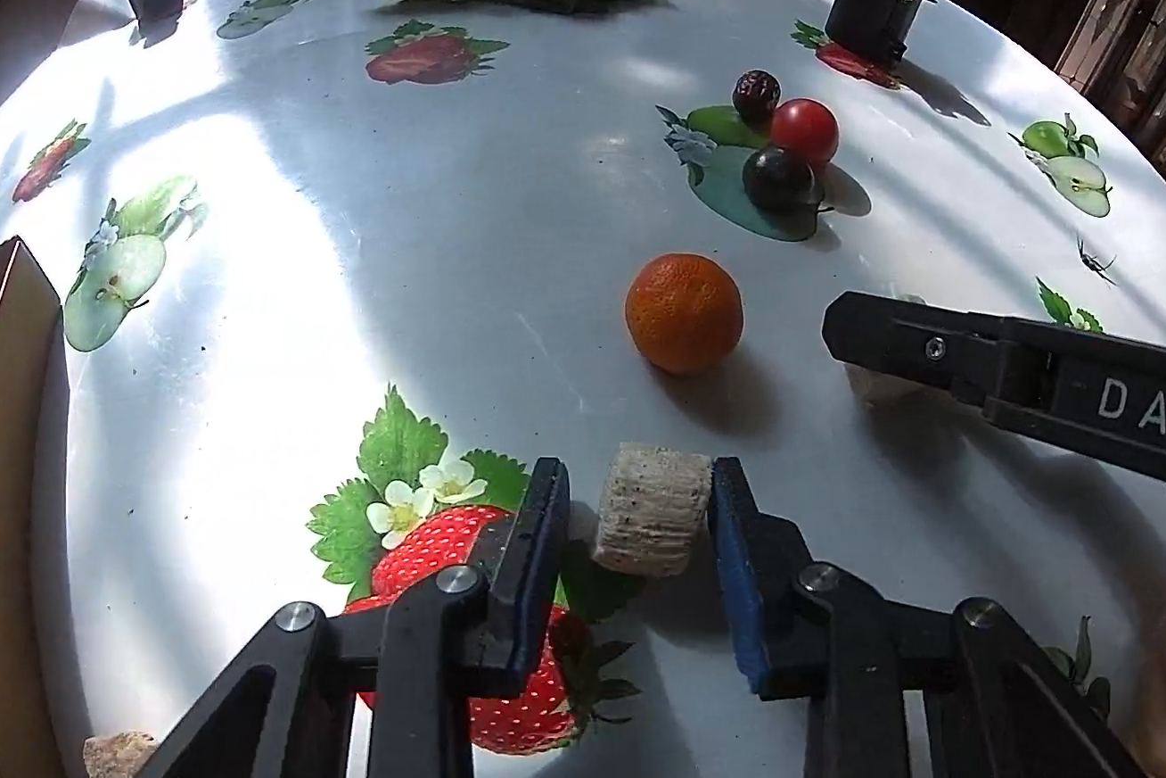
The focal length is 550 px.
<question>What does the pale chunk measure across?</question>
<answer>0.022 metres</answer>
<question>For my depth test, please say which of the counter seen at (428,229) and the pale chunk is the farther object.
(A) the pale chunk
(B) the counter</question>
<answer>(B) the counter</answer>
